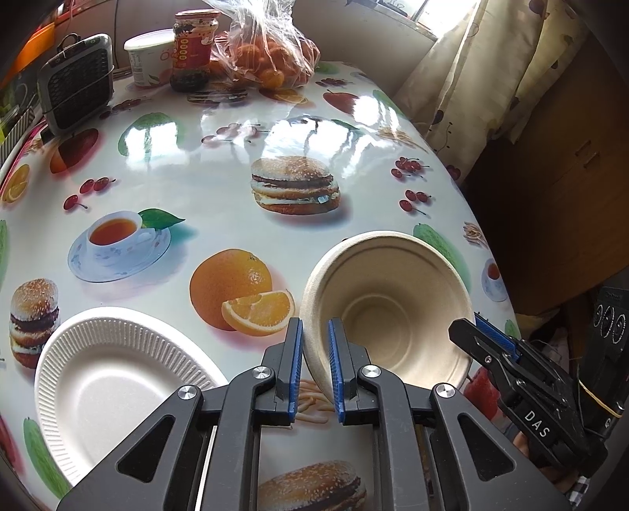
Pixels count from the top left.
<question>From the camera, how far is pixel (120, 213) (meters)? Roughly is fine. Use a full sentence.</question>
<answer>Looking through the camera, pixel (120, 213) is about 0.16 meters away.</answer>
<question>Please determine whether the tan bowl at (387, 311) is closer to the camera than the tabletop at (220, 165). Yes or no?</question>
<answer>yes</answer>
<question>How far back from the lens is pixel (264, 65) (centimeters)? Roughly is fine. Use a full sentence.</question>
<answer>Pixel (264, 65) appears at a camera distance of 27 centimeters.</answer>
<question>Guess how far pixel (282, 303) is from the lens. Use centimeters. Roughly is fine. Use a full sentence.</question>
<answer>Pixel (282, 303) appears at a camera distance of 18 centimeters.</answer>
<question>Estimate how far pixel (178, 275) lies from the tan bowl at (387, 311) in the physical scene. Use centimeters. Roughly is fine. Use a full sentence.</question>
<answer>The estimated distance from pixel (178, 275) to the tan bowl at (387, 311) is 17 centimeters.</answer>
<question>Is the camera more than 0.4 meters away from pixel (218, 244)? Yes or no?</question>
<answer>no</answer>
